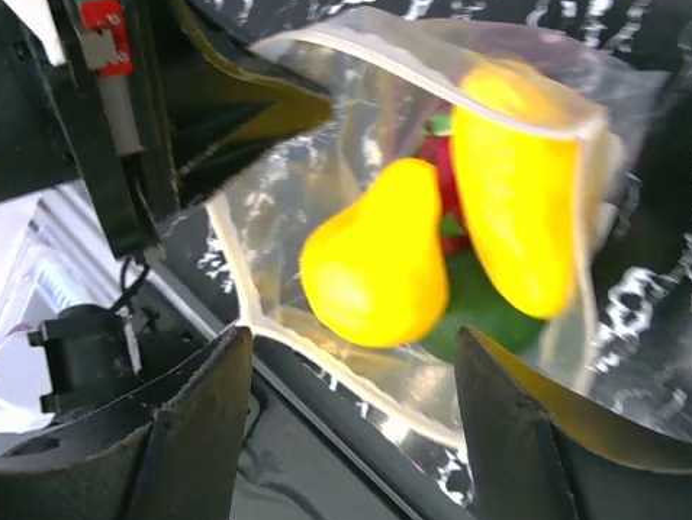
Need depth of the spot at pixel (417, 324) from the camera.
About 259 mm from the camera.
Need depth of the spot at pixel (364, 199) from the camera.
About 270 mm from the camera.
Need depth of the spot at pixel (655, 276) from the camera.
About 340 mm from the camera.
